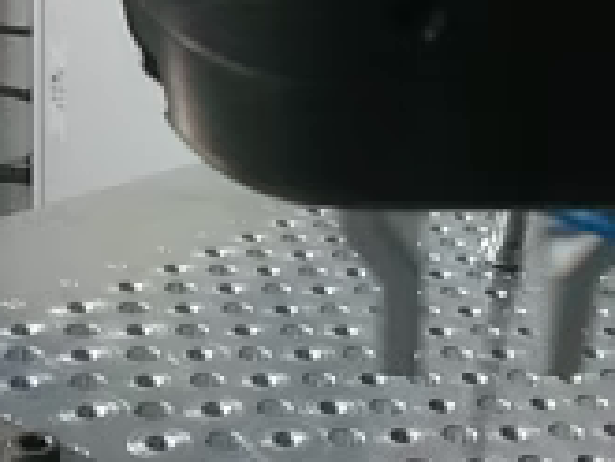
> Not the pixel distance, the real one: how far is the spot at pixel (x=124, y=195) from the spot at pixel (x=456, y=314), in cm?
roughly 13.1 cm
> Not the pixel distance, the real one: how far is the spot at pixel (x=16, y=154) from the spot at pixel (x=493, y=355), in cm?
roughly 193.7 cm
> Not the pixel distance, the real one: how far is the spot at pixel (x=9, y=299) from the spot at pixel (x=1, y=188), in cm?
roughly 196.1 cm
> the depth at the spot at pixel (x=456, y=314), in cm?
Somewhere near 33.3 cm.
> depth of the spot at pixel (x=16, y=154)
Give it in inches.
Close to 84.7 in.
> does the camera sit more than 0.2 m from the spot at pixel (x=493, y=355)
yes
